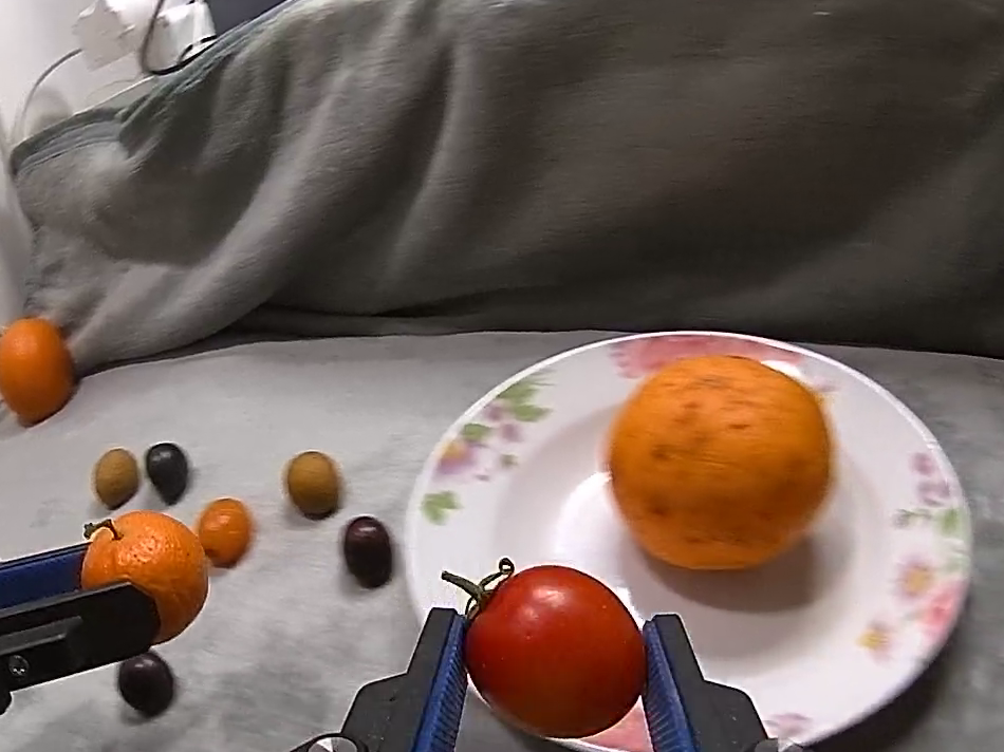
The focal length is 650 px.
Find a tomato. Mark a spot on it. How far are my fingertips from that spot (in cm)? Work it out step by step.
Where the fingertips would meet: pixel (551, 644), depth: about 12.9 cm
Tomato: pixel (555, 666), depth: about 10.4 cm
Ahead = object depth - fingertip depth = 10.4 - 12.9 = -2.5 cm
Right of the fingertips: about 0.0 cm
Down from the fingertips: about -0.3 cm
Straight-line distance = sqrt(ahead^2 + right^2 + down^2) = sqrt((-2.5)^2 + 0.0^2 + (-0.3)^2) = 2.5 cm
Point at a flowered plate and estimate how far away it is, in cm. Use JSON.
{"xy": [912, 476], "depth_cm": 19.5}
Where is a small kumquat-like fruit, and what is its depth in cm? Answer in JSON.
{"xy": [225, 531], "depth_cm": 24.0}
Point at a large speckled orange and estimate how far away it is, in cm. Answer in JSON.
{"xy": [719, 461], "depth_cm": 17.0}
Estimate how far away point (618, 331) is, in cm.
32.8
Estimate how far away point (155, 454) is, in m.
0.275
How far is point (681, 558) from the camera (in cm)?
18.5
